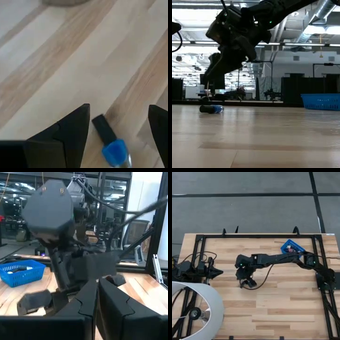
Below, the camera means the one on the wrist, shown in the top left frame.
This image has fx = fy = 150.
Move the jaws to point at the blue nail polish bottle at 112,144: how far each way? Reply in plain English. The end effector points straight at the blue nail polish bottle at 112,144 after shifting 0.3 centimeters to the left and 6.1 centimeters down.
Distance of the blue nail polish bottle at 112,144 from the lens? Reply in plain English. Judging by eye, the blue nail polish bottle at 112,144 is 16.1 centimeters from the camera.
